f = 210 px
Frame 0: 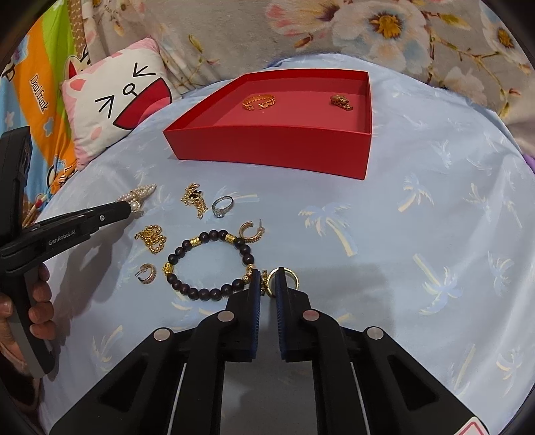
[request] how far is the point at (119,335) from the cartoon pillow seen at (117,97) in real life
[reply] around 22.4in
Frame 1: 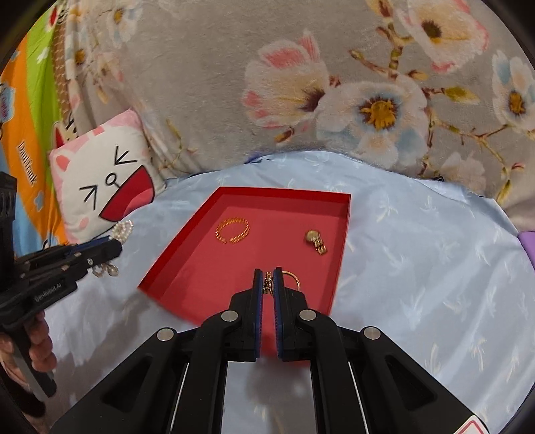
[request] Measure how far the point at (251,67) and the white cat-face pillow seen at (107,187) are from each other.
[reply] around 18.0in
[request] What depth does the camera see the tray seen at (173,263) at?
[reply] around 11.7in
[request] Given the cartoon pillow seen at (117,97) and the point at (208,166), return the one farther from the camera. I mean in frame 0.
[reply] the cartoon pillow seen at (117,97)
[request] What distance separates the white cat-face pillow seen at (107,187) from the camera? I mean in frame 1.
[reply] around 16.7in
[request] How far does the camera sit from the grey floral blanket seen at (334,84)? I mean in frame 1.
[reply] around 10.8in
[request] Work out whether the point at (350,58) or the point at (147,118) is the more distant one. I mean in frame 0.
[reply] the point at (147,118)
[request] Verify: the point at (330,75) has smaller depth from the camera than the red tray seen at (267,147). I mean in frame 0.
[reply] no
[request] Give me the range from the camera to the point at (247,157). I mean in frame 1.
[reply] around 19.0in
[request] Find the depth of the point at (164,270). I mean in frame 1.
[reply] around 10.9in
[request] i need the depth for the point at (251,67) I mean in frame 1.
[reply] around 11.5in
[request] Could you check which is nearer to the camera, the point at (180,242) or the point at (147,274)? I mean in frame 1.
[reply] the point at (147,274)
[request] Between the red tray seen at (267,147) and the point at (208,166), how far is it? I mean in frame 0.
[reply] around 3.2in
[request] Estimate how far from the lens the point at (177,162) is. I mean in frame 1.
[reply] around 21.9in
